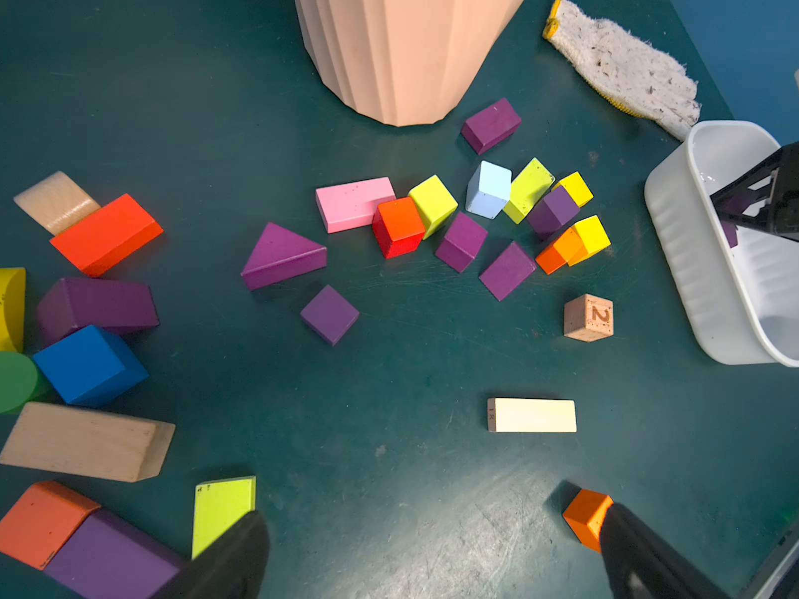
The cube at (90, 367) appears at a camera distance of one hundred seventy-nine millimetres.
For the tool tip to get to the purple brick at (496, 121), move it sixty-two millimetres to the right, one hundred six millimetres up and three hundred seven millimetres forward.
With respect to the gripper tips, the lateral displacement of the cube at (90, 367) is one hundred eighty-two millimetres to the left.
